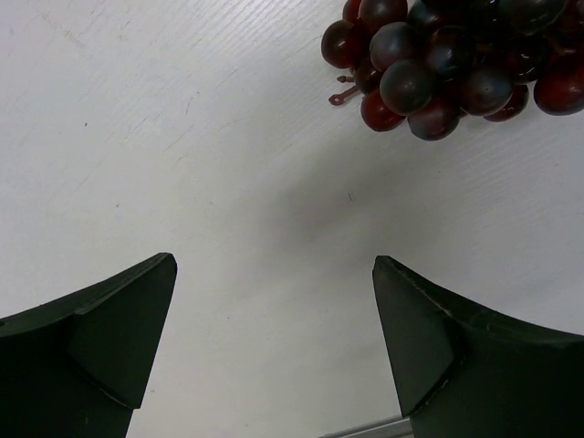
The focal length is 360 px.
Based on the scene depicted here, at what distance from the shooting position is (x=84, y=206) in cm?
27.4

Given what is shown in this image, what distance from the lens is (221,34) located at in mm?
198

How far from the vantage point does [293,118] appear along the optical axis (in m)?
0.213

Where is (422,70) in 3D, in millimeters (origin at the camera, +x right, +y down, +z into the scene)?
(50, -56, 131)

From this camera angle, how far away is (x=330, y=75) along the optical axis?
0.649 feet

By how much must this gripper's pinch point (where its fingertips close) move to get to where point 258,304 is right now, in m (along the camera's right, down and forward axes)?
(-0.016, 0.049, 0.139)

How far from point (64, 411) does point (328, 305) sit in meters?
0.215

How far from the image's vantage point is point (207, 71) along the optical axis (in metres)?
0.209

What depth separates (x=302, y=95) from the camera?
0.674 ft

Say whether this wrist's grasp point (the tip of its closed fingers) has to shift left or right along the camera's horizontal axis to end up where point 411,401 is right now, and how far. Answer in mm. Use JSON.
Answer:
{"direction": "right", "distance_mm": 43}

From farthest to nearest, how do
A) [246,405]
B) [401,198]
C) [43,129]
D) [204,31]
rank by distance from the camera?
1. [246,405]
2. [43,129]
3. [401,198]
4. [204,31]

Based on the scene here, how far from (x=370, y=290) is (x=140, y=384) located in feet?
0.597

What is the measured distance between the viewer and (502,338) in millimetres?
63

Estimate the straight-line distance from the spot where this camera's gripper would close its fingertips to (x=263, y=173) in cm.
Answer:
9.8

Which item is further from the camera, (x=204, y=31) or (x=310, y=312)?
(x=310, y=312)

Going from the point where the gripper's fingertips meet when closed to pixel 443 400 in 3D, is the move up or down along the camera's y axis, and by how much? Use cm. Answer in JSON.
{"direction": "down", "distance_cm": 2.5}

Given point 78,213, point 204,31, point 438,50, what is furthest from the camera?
point 78,213

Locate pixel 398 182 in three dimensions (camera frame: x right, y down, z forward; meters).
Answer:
(0.070, -0.024, 0.220)

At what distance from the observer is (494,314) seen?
85 mm

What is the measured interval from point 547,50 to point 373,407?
0.985 feet

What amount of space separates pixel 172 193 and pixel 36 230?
0.137m

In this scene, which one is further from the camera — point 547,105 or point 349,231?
point 349,231

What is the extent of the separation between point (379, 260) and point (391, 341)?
3.2 cm

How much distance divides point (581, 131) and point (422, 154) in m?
0.080

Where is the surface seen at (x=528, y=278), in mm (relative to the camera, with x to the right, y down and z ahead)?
(161, 37, 234)

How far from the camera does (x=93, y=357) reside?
8.9cm

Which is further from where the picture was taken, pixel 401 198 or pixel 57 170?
pixel 57 170
